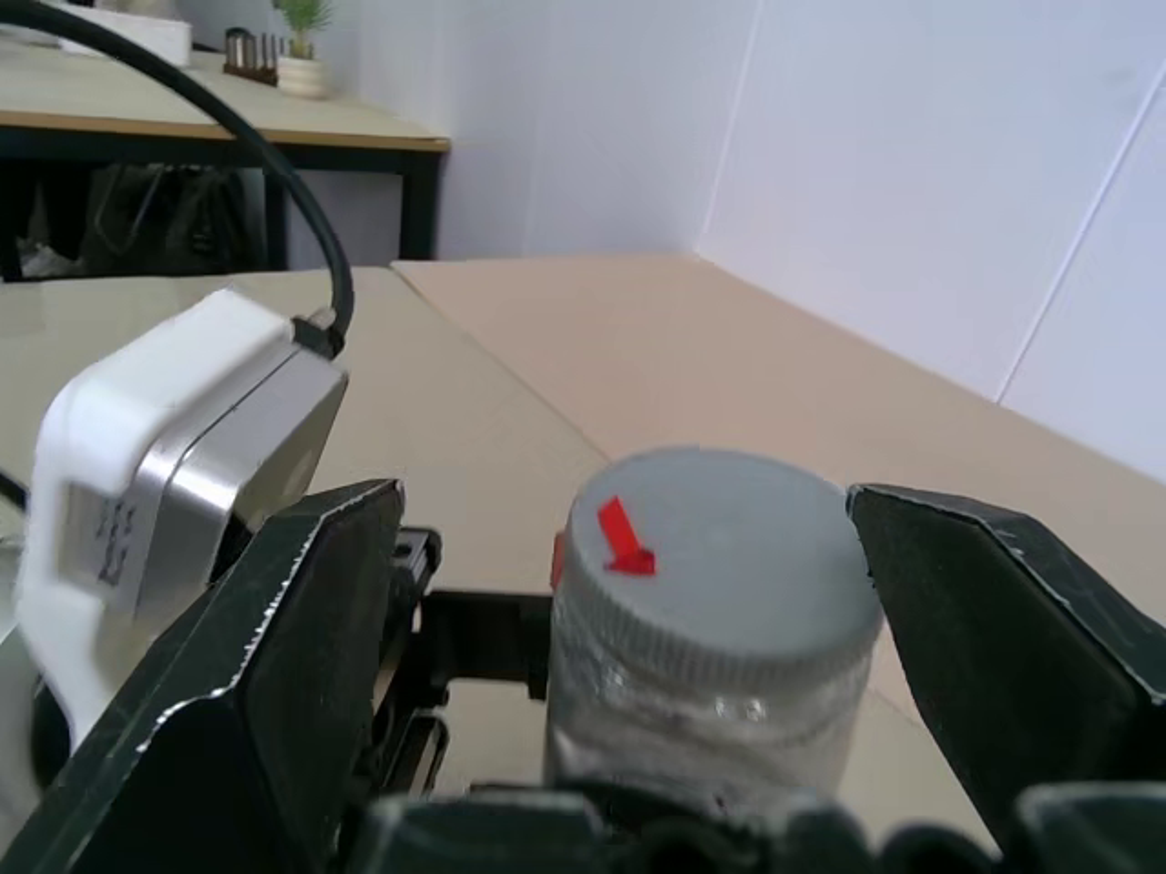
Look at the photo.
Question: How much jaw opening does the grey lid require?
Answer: ~41 millimetres

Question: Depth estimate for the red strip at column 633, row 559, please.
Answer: ~96 millimetres

